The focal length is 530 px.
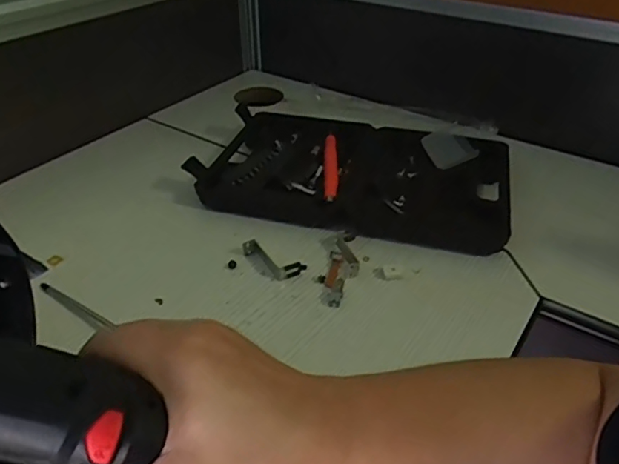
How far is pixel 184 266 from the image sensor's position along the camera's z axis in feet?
1.694

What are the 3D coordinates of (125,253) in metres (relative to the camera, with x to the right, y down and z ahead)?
(-0.187, 0.022, 0.536)

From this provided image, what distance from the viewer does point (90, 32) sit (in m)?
0.817

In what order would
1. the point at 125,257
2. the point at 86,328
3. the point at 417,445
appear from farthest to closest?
the point at 125,257
the point at 86,328
the point at 417,445

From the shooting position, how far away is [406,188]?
621mm

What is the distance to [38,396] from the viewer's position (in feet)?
0.602

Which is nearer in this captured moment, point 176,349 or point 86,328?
point 176,349

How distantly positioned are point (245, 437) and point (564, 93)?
2.359ft

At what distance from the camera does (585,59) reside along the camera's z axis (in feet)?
2.154

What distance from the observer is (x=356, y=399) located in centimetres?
24.6

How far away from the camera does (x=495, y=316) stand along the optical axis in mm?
488

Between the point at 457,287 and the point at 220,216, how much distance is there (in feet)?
0.857

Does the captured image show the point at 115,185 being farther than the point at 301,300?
Yes

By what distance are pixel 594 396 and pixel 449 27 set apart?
0.551 metres

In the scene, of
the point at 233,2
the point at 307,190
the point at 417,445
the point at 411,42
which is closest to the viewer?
the point at 417,445

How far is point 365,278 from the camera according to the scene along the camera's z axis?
51.1cm

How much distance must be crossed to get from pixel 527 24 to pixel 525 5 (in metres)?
0.025

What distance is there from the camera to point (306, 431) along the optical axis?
213mm

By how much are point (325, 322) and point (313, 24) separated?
559 mm

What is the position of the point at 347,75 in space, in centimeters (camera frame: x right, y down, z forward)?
(6.5, -26.8, 90.9)

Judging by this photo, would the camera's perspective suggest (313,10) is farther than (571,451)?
Yes

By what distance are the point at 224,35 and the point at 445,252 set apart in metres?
0.586

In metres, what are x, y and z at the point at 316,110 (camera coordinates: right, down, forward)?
(0.010, -0.191, 0.832)
